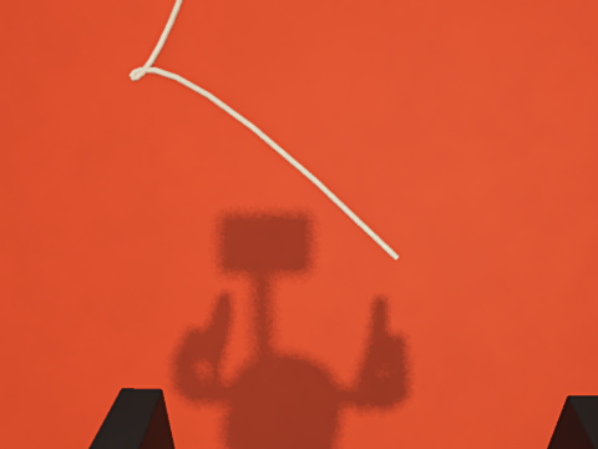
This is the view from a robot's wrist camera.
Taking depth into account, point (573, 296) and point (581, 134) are 11.9 cm apart.
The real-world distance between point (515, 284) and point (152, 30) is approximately 33.8 cm.
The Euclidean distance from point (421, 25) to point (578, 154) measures 15.0 cm.
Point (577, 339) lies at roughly 34.0 cm from the camera.
